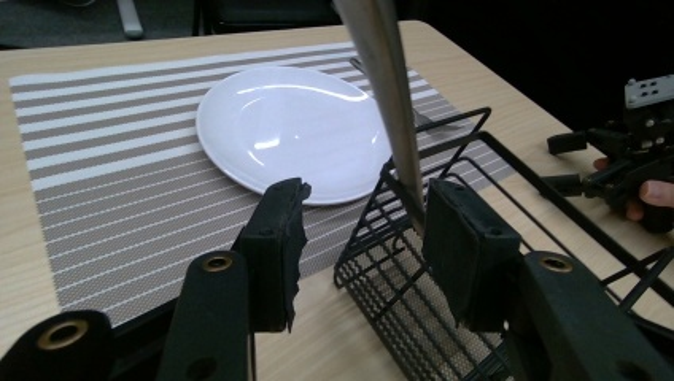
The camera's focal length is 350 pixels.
From where this photo was taken, how far away is pixel (30,292), in centimetres? -> From the lens, pixel (30,292) is about 21.1 centimetres away.
From where this photo was taken, how far away is pixel (59,146), in centimetres? -> From the lens, pixel (59,146) is about 28.4 centimetres away.
From where this photo was taken, how far away is pixel (108,159), in centimetres? -> From the lens, pixel (108,159) is about 28.7 centimetres away.
From where this photo was taken, how far away is pixel (455,135), in centimetres? -> From the lens, pixel (455,135) is about 41.9 centimetres away.
From where this photo was taken, how far away is pixel (78,43), in centimetres? -> From the lens, pixel (78,43) is about 139.9 centimetres away.
From where this photo was taken, how far away is pixel (51,57), in centimetres? -> From the lens, pixel (51,57) is about 35.2 centimetres away.
Camera distance of pixel (361,203), in centimetres? -> The estimated depth of pixel (361,203) from the camera is 31.5 centimetres.
